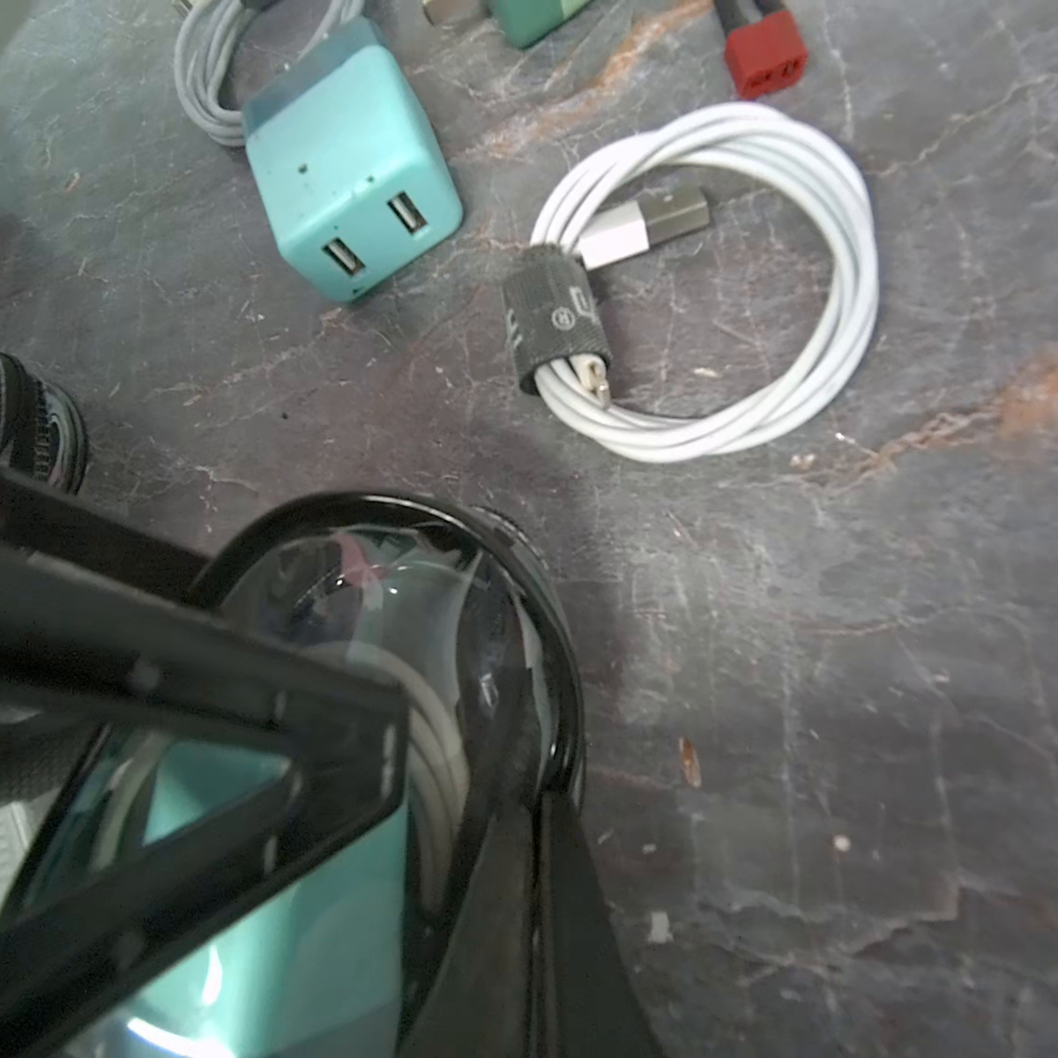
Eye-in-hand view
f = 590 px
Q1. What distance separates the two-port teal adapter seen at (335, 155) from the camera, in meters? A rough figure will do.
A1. ~0.13 meters.

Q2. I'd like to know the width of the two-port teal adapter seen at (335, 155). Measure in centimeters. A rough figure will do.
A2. ~4 centimeters.

